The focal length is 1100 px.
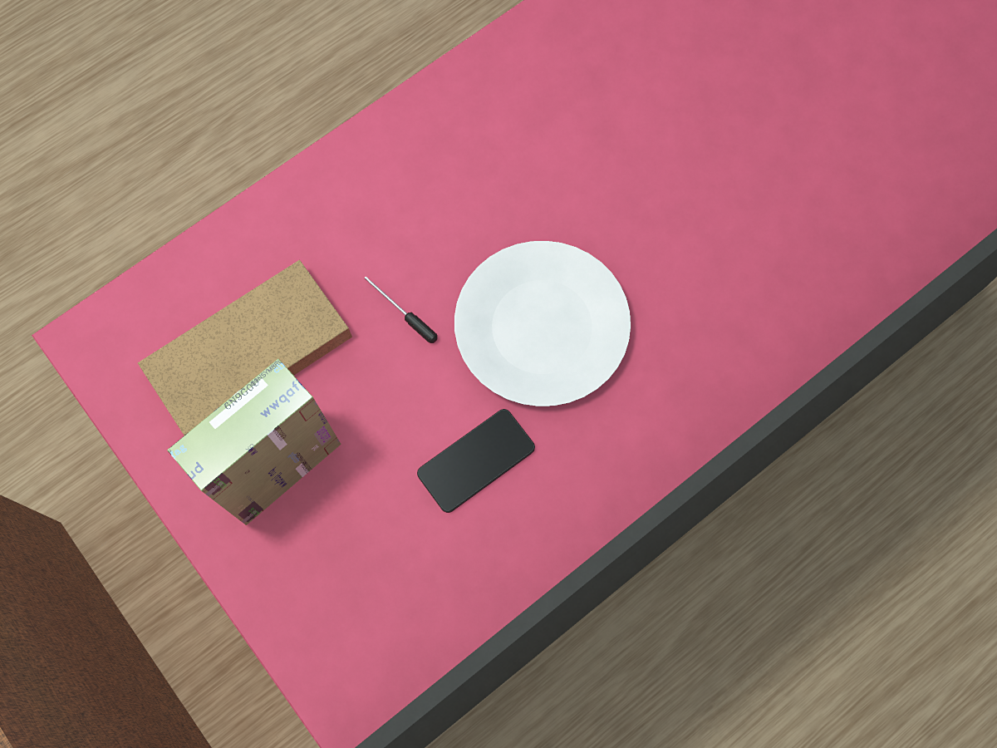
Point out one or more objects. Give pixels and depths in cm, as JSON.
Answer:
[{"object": "box", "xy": [257, 444], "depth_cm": 125.3}, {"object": "phone", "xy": [475, 460], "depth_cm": 146.1}]

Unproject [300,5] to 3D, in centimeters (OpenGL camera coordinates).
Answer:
(-44.3, 82.3, -246.8)

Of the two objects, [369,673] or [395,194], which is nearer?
[369,673]

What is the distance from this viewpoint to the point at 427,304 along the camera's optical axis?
1.539 metres

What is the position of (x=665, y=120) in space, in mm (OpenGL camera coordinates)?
(245, 372, -1623)

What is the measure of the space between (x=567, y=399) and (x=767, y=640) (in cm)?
83.1

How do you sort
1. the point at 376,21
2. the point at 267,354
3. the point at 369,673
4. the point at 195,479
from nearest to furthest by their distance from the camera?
the point at 195,479
the point at 369,673
the point at 267,354
the point at 376,21

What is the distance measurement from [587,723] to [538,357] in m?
0.820

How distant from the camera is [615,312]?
1.514m

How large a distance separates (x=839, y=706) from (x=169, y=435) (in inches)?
50.65

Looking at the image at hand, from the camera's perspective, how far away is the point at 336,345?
151.3 centimetres

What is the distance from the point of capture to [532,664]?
2027 millimetres

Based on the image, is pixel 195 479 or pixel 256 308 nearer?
pixel 195 479

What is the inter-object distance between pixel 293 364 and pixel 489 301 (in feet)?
0.923

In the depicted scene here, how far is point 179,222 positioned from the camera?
2308 mm

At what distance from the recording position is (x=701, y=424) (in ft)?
4.861

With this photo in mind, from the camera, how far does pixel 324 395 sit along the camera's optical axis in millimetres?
1500

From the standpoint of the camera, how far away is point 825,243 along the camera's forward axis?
1560 mm
